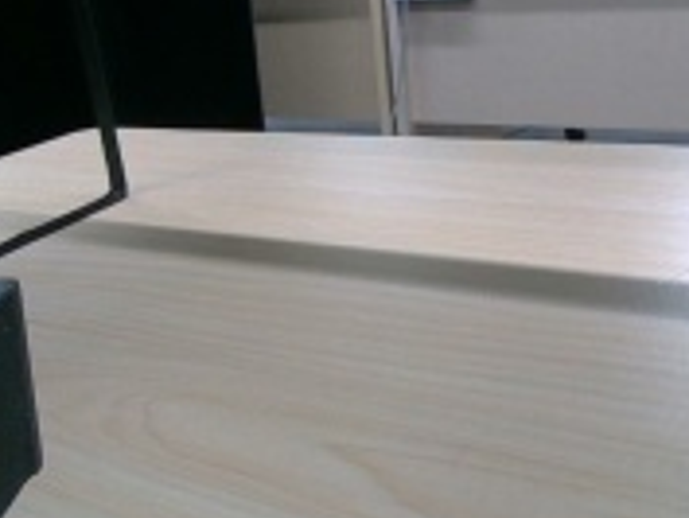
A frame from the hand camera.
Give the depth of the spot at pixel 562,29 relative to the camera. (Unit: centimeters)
That's 169.5 centimeters.

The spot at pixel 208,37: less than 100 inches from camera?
Yes.

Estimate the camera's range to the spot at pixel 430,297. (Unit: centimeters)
About 45.9 centimeters.

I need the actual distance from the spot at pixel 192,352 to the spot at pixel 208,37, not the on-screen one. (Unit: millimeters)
They're about 1256 millimeters apart.

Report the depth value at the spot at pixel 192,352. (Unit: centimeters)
I'd say 42.6 centimeters.

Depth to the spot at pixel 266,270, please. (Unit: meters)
Estimated at 0.515 meters.

